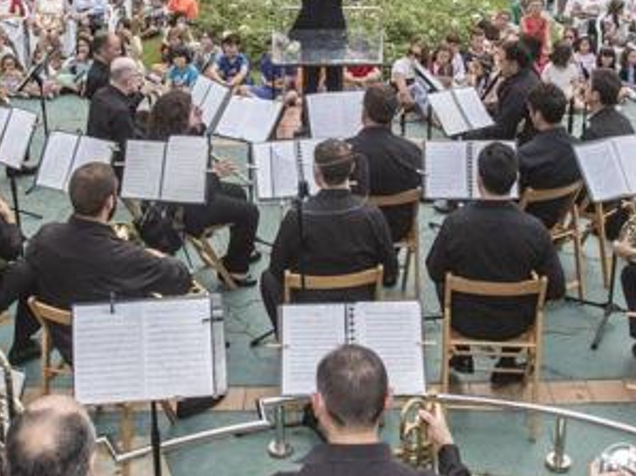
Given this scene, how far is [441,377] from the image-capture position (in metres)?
6.26

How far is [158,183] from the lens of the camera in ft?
21.3

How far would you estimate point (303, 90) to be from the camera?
11.6 metres

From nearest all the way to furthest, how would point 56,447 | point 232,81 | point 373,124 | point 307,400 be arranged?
point 56,447
point 307,400
point 373,124
point 232,81

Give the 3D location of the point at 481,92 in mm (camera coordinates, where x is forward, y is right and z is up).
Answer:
(9904, 1709, 1523)

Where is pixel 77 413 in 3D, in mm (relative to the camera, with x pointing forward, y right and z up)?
(3101, -780, -568)

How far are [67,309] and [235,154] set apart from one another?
5.37 meters

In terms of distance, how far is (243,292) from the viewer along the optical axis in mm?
7606

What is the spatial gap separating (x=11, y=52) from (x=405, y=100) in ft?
20.0

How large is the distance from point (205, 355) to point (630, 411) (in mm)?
3058

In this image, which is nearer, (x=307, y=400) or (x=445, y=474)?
(x=445, y=474)

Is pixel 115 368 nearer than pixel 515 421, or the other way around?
pixel 115 368

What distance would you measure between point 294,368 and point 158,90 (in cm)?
618

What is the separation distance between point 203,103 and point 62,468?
20.2 feet

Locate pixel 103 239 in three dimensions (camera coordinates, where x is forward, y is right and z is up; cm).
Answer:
(537, -122, 0)

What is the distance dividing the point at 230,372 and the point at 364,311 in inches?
89.3

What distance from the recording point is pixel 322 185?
5.77 m

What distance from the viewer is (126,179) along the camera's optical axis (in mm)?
6539

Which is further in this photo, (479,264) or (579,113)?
(579,113)

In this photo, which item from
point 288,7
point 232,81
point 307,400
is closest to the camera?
point 307,400

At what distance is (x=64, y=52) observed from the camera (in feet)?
47.8

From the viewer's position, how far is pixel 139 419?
606 centimetres

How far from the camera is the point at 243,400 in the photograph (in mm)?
6110
